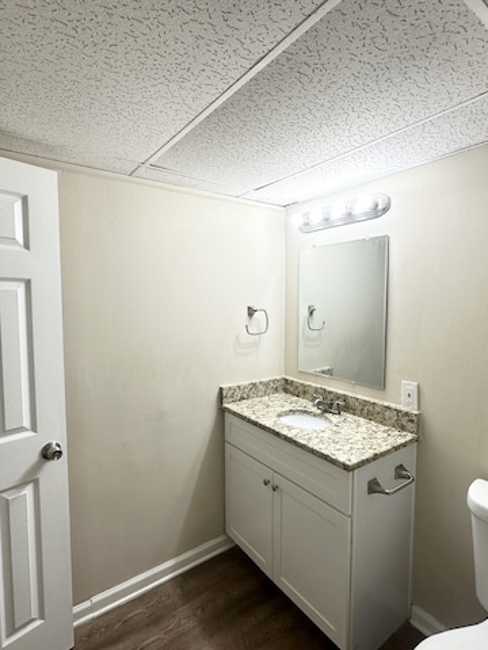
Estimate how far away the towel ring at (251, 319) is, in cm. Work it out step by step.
Opposite edges: (257, 307), (257, 336)
Physical size ~ 18.5 cm
Size in the image = 336 - 307 = 29 px
Focal length ~ 330 px
Distance from the camera = focal length * physical size / size in the image = 330 * 18.5 / 29 = 210.5 cm
